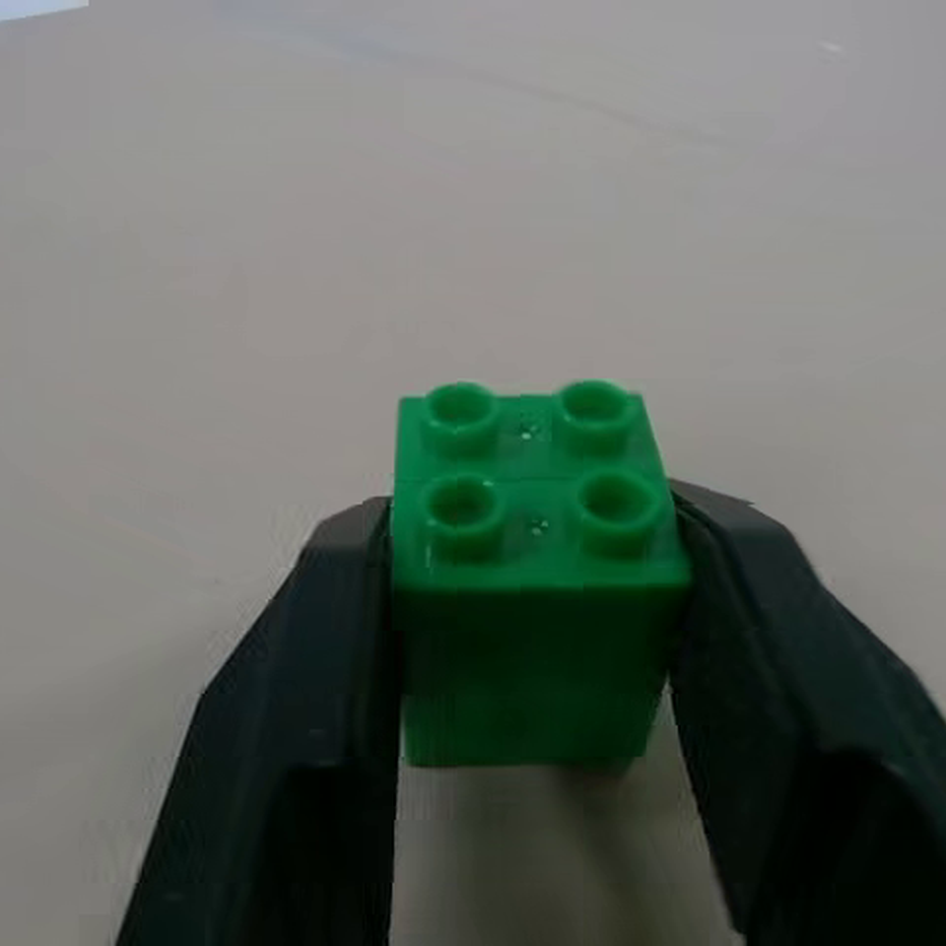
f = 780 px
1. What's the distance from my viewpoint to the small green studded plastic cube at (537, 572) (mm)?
76
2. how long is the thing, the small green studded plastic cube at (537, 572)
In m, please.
0.043
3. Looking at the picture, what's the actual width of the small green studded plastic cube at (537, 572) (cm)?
2.9
